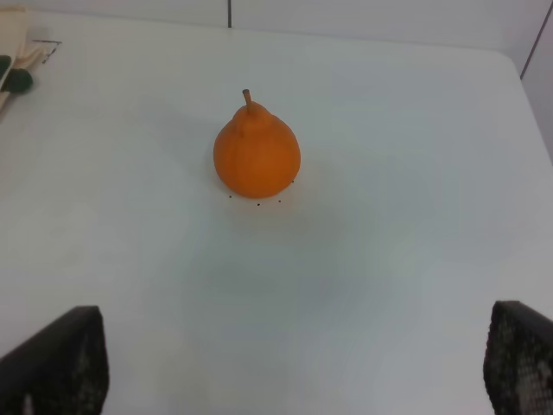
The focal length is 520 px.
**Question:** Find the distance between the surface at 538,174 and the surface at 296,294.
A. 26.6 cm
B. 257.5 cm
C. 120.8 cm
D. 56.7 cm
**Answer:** A

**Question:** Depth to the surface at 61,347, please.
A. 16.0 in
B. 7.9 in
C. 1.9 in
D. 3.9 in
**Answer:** D

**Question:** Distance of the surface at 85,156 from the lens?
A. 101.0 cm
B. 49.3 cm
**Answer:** B

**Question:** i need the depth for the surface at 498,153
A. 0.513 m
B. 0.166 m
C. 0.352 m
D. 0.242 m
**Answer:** A

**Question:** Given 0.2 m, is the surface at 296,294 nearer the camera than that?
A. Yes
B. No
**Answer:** B

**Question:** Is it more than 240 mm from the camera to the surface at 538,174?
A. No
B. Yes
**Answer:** B

